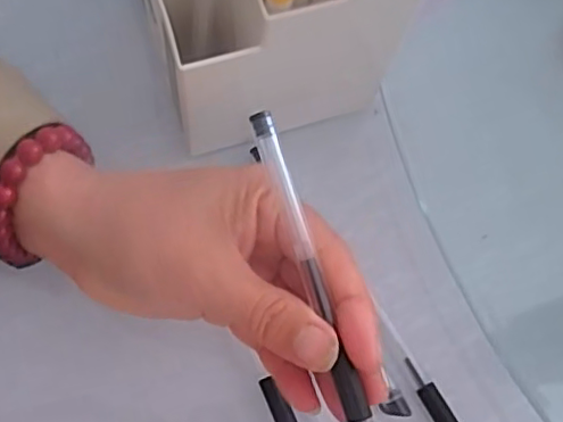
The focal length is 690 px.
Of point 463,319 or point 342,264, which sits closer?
point 342,264

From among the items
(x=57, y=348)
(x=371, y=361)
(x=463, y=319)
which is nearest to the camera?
(x=371, y=361)

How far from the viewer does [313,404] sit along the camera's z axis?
258 mm

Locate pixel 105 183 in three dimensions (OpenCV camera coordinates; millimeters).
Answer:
(-67, -10, 258)

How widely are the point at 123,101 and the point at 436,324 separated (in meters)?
0.200

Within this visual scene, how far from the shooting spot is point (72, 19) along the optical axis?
14.66 inches

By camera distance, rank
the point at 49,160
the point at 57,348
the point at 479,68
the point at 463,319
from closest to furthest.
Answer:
the point at 49,160 → the point at 463,319 → the point at 479,68 → the point at 57,348

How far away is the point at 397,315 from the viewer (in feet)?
1.104

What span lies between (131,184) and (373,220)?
5.59 inches

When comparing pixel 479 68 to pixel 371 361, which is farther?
pixel 479 68

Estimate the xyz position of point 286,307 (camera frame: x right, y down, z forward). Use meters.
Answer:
(0.001, 0.033, 0.237)

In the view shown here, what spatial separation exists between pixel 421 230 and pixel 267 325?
143 millimetres

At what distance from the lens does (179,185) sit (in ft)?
0.832

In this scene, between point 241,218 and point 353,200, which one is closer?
point 241,218

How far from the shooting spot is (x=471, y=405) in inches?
12.95

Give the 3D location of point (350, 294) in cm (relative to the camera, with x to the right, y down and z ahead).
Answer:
(2.3, 2.8, 23.4)

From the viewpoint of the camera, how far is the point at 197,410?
67.1 centimetres

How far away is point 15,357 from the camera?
674 millimetres

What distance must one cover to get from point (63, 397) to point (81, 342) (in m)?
0.056

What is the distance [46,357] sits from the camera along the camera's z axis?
2.226 feet

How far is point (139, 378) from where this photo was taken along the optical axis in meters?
0.683

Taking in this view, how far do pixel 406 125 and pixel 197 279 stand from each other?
0.362m

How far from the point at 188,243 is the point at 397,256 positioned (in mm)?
141
